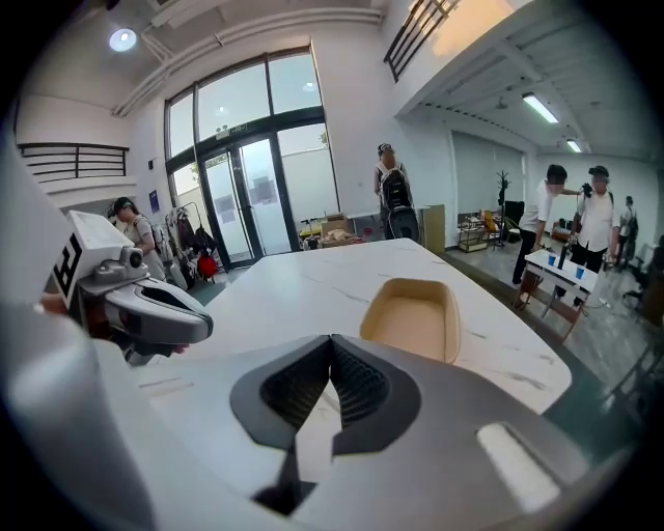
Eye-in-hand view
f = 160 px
Determine whether the surface at (232, 176) is positioned farther from the camera than the surface at (320, 290). Return a boolean.
Answer:
true
From this vantage point, how far off is the surface at (419, 282)? Reply in plain English.
Answer:
The z-distance from the camera to the surface at (419, 282) is 0.26 m.
Can you tell how far the surface at (253, 145) is from the camera? Reply in plain English.
Answer:
The distance between the lens and the surface at (253, 145) is 2.44 m.
In this picture, how far from the camera is the surface at (295, 134)? Reply in plain English.
Answer:
From where the picture was taken, the surface at (295, 134) is about 2.42 m away.
how far away is the surface at (451, 201) from the camera in this shot
Reply in plain English.
Answer:
The depth at the surface at (451, 201) is 2.65 m.
distance camera the surface at (313, 216)
Reply in plain English.
Answer:
The camera is separated from the surface at (313, 216) by 2.93 m.
